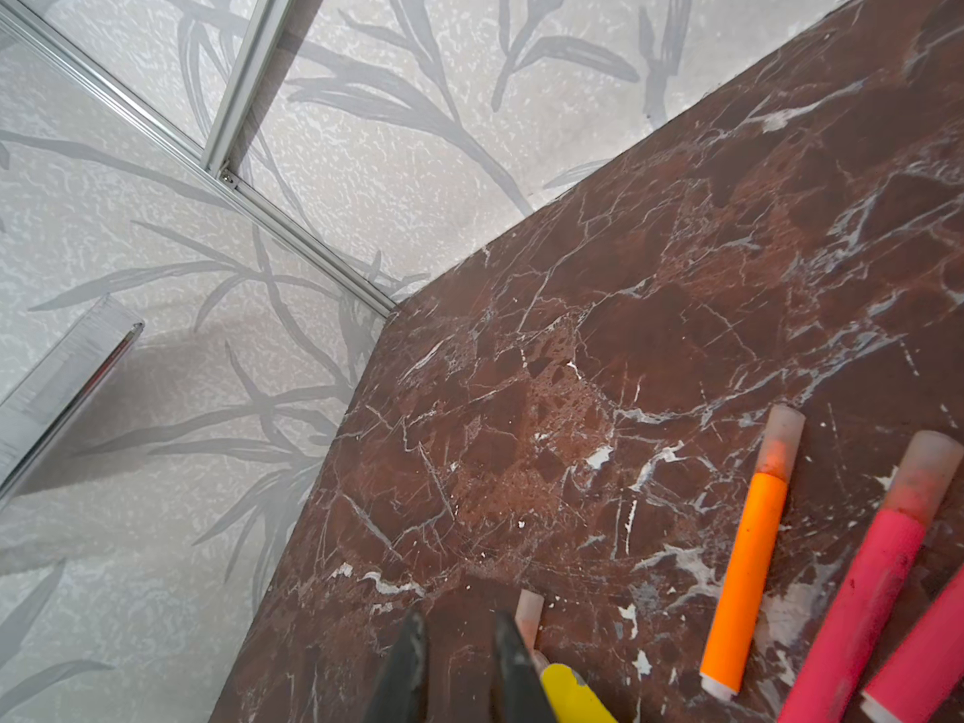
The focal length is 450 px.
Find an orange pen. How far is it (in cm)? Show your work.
Position in the image: (766, 495)
Edges: (715, 696), (788, 407)
Span in the image = √((788 − 715)² + (696 − 407)²) = 298 px
True span ≈ 13.4 cm
Distance from the camera = focal length × true span ÷ span in the image = 450 × 13.4 ÷ 298 = 20.2 cm
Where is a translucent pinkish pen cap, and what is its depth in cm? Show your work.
Position in the image: (932, 456)
Edges: (905, 514), (943, 434)
Span in the image = √((943 − 905)² + (514 − 434)²) = 89 px
True span ≈ 3.5 cm
Distance from the camera = focal length × true span ÷ span in the image = 450 × 3.5 ÷ 89 = 17.7 cm
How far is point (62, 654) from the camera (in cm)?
57.2
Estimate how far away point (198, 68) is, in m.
0.664
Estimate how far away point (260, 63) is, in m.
0.593
